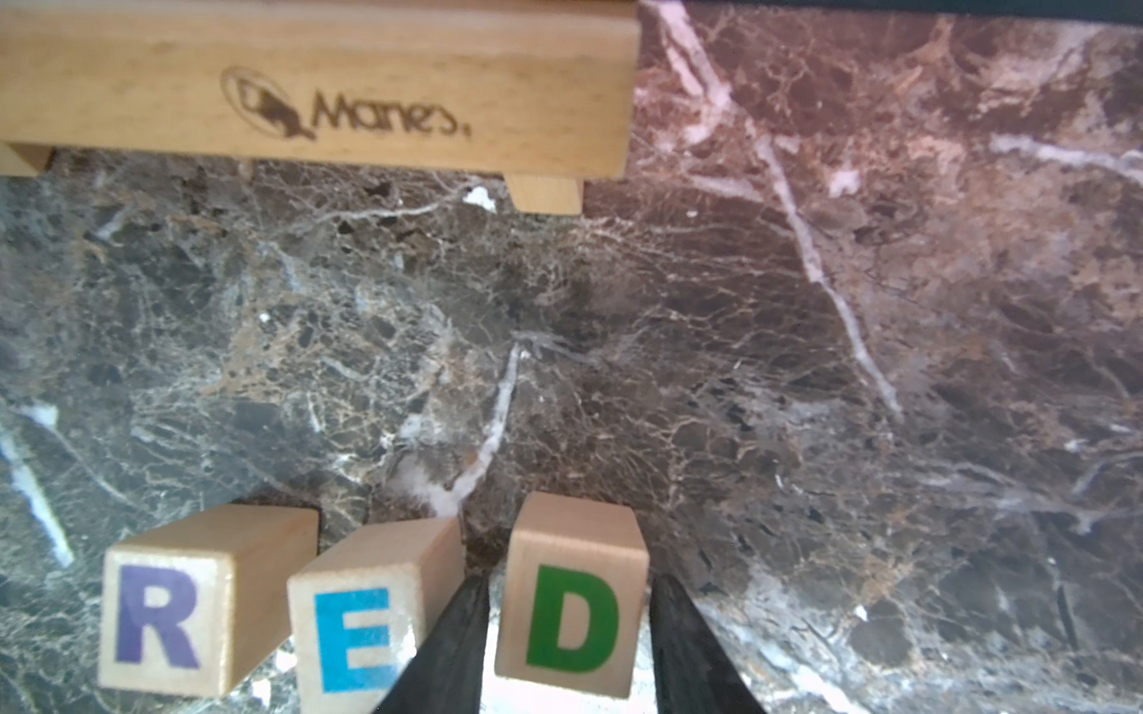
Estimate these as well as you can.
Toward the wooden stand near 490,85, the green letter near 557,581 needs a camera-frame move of 0.4 in left, 3.1 in up and 1.1 in back.
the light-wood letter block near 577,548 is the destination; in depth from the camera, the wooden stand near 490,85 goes farther
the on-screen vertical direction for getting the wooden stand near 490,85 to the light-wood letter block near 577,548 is down
